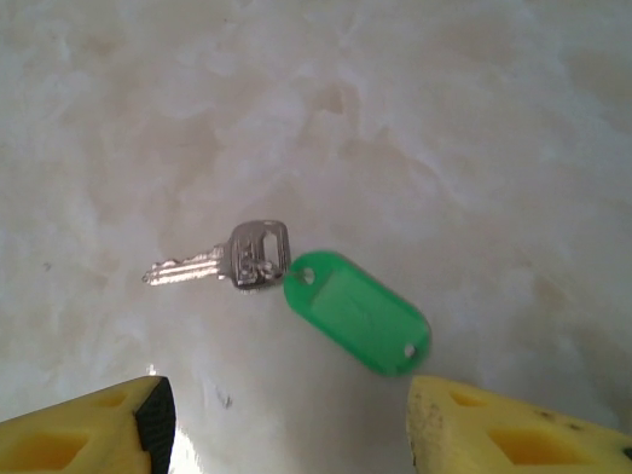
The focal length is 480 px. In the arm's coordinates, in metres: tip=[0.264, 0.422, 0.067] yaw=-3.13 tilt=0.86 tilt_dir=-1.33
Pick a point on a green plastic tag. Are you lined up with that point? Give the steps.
Green plastic tag: at (376, 324)
Spot straight below the gripper: (334, 403)
Gap right in the image ~ 0.014 m
Gap up in the image ~ 0.022 m
Image right, in the arm's axes = (cos(yaw), sin(yaw)) = (cos(-3.13), sin(-3.13)) = (-1.000, -0.012)
Image up, in the arm's axes = (-sin(yaw), cos(yaw)) = (0.012, -1.000)
Move = gap right * image right + gap up * image up = 0.014 * (-1.000, -0.012) + 0.022 * (0.012, -1.000) = (-0.014, -0.022) m
New position = tip + move = (0.264, 0.422) + (-0.014, -0.022) = (0.250, 0.400) m
Length of the move = sqrt((-0.014)**2 + (-0.022)**2) = 0.026 m
Lined up (within 0.02 m)? 0.026 >= 0.02, so no
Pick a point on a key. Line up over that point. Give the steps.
Key: at (244, 258)
Spot straight below the gripper: (334, 403)
Gap right in the image ~ -0.028 m
Gap up in the image ~ 0.046 m
Image right, in the arm's axes = (cos(yaw), sin(yaw)) = (cos(-3.13), sin(-3.13)) = (-1.000, -0.012)
Image up, in the arm's axes = (-sin(yaw), cos(yaw)) = (0.012, -1.000)
Move = gap right * image right + gap up * image up = -0.028 * (-1.000, -0.012) + 0.046 * (0.012, -1.000) = (0.029, -0.046) m
New position = tip + move = (0.264, 0.422) + (0.029, -0.046) = (0.293, 0.376) m
Length of the move = sqrt(0.029**2 + (-0.046)**2) = 0.054 m
Already lined up (within 0.02 m)? 0.054 >= 0.02, so no
